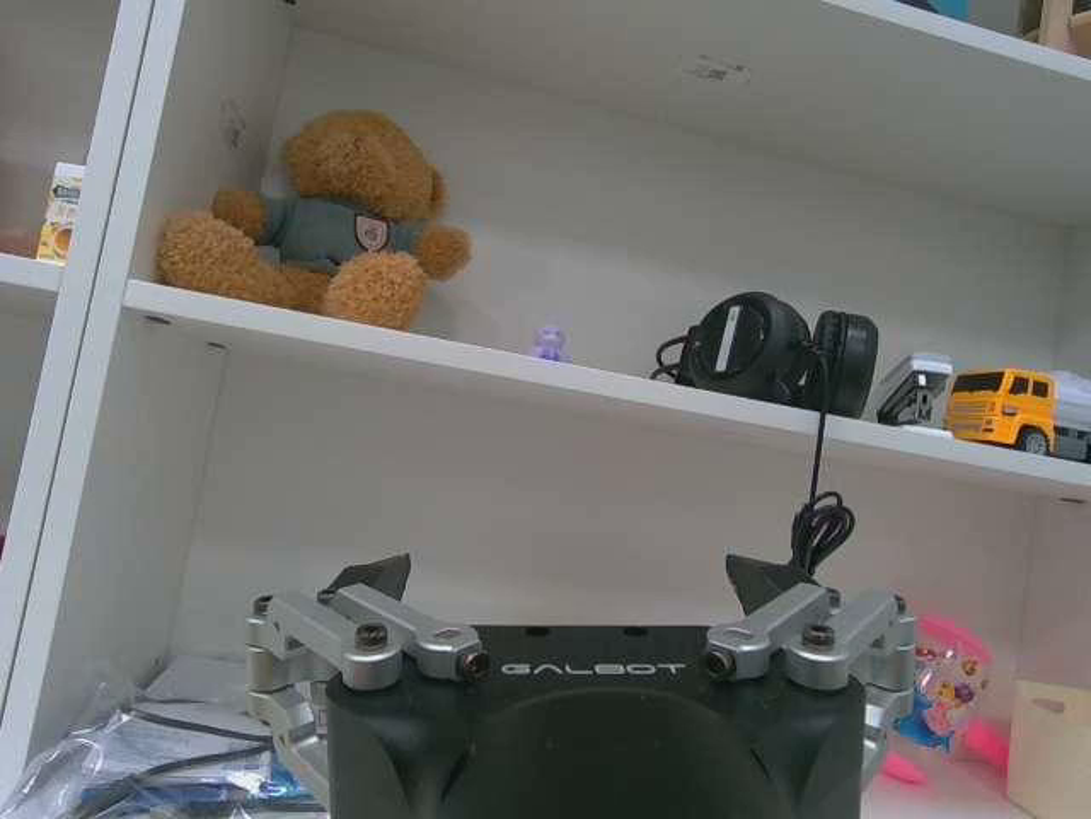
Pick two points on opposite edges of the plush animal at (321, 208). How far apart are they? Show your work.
True span: about 21.4 cm
Edge pixels: (222, 189), (468, 236)
Span in pixels = sqrt((468 - 222)^2 + (236 - 189)^2) = 250 px
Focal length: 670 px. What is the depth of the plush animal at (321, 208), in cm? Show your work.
Distance from the camera = focal length * true span / span in pixels = 670 * 21.4 / 250 = 57.4 cm
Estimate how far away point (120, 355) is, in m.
0.446
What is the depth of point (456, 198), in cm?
71.1
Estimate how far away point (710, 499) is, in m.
0.751
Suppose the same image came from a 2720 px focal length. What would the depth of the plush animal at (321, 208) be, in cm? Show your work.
Distance from the camera = focal length * true span / span in pixels = 2720 * 21.4 / 250 = 232.8 cm
